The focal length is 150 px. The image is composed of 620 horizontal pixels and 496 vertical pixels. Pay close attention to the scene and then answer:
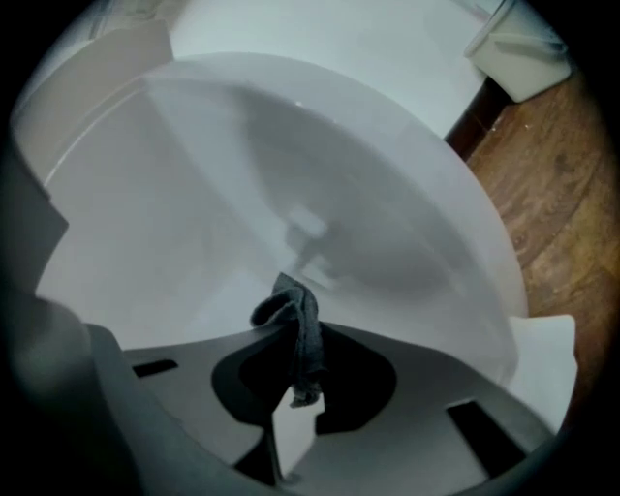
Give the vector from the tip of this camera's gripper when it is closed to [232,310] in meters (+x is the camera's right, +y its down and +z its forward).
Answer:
(-0.083, 0.021, 0.042)

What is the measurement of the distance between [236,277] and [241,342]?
11.3cm

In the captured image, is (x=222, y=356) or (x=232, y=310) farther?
(x=232, y=310)

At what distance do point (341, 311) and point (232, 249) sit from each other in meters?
0.158

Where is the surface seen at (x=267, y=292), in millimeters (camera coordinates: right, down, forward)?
(-52, 54, 166)

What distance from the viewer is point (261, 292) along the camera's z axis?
0.165m

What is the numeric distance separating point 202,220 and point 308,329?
186 millimetres

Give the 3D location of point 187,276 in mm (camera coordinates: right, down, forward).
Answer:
(-152, 37, 146)

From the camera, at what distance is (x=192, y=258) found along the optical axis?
15.4cm

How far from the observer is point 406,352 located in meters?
0.053

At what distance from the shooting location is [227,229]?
0.578ft

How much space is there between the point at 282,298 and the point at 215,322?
98mm

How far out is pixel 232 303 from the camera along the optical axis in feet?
0.499

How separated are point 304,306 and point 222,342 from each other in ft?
0.201

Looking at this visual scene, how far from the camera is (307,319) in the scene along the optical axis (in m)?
0.098

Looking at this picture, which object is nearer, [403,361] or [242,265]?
[403,361]

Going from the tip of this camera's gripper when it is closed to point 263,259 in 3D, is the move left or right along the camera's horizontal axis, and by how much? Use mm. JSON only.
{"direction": "left", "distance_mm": 53}

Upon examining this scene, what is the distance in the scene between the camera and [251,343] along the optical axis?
0.064 m

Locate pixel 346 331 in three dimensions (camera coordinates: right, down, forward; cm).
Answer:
(2.1, 5.2, 8.0)

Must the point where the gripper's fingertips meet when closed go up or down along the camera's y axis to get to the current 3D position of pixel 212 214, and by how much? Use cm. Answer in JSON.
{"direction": "up", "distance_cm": 9.7}

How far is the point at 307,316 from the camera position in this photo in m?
0.100

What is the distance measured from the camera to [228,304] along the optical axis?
150 mm

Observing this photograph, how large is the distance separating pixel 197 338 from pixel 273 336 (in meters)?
0.130

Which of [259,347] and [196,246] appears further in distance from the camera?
[196,246]

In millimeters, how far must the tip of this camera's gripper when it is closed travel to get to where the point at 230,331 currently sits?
100
